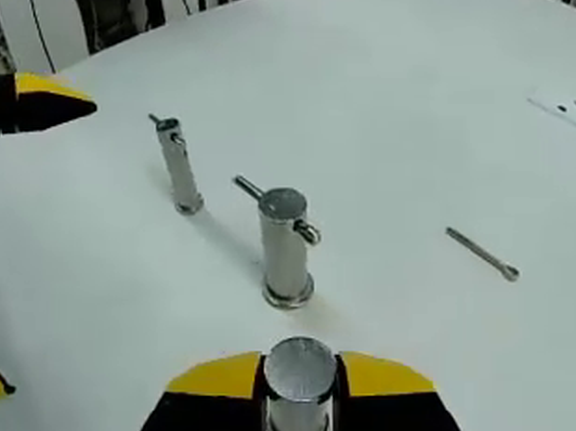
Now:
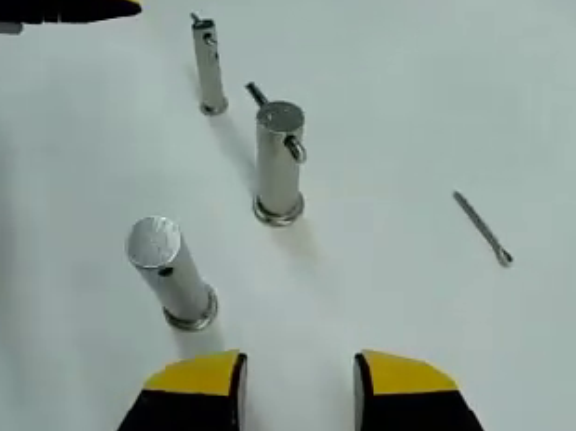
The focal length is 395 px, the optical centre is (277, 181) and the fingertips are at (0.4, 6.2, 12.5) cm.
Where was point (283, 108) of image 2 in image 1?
[282, 195]
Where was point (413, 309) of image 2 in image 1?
[444, 346]
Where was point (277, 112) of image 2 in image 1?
[279, 200]
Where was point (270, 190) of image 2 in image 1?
[279, 276]
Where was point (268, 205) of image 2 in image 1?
[280, 291]
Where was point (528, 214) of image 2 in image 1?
[518, 228]
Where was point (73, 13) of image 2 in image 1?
[30, 121]
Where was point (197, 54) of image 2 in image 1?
[166, 155]
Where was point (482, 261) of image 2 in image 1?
[490, 284]
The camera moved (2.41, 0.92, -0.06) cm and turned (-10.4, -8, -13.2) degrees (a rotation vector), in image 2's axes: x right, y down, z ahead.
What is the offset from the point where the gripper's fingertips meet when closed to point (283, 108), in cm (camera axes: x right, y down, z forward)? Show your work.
Same point in image 1: (282, 195)
Lens distortion: small
Without the rotation = (282, 195) rotated by (10.4, 8, 13.2) degrees = (343, 130)
Parallax in x = 343 - 283 = 60 px
Pixels from centre = 343 - 277 = 66 px
Depth = (focal length * move right - pixels from centre * move ahead) / parallax = (395 * 2.41 - 66 * (-0.06)) / 60 = (951.95 - (-3.96)) / 60 = 955.91 / 60 = 15.9 cm
Right of the camera = (x - centre x) * depth / focal length = (283 - 277) * 15.9 / 395 = 0.2 cm
Down from the camera = (y - centre y) * depth / focal length = (108 - 181) * 15.9 / 395 = -2.9 cm
Offset = (right, down, depth) - fingertips = (0.2, -2.9, 15.9) - (0.4, 6.2, 12.5) = (-0.2, -9.1, 3.4) cm
Between the fingers? no
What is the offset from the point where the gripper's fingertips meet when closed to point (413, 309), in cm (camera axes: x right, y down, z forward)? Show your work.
Same point in image 1: (444, 346)
Lens distortion: too large to triangulate
Depth by eye ~ 17.3 cm
Right of the camera ~ 6.5 cm
Down from the camera ~ 6.1 cm
Offset = (right, down, depth) - fingertips = (6.5, 6.1, 17.3) - (0.4, 6.2, 12.5) = (6.1, -0.1, 4.8) cm
Between the fingers? no
